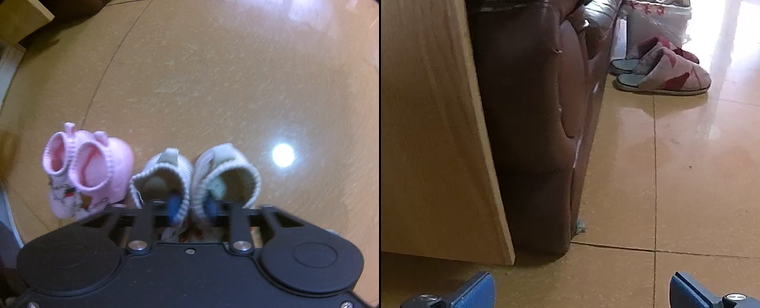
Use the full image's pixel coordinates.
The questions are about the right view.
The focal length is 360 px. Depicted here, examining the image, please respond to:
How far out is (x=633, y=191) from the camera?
2.123ft

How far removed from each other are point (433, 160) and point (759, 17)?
64.78 inches

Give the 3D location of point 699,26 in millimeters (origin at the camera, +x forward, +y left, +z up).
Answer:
(1298, -493, 507)

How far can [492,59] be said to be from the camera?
301 mm

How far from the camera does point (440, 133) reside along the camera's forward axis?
1.037ft

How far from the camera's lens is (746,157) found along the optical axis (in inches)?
28.19

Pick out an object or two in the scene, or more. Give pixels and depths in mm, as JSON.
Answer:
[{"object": "brown leather sofa", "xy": [538, 61], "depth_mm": 306}]

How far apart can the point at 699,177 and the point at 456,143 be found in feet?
1.63

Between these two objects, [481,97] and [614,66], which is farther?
[614,66]

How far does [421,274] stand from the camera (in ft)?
1.71

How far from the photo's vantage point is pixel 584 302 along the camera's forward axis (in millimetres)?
488

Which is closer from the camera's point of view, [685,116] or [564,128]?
[564,128]

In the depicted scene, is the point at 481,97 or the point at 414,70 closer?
the point at 414,70

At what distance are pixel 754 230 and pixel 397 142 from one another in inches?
22.33

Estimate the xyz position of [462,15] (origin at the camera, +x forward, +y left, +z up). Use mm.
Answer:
(247, 79, 103)

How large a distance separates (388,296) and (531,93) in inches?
15.94

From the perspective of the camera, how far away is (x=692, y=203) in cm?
62.4

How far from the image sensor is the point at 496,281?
51.5cm
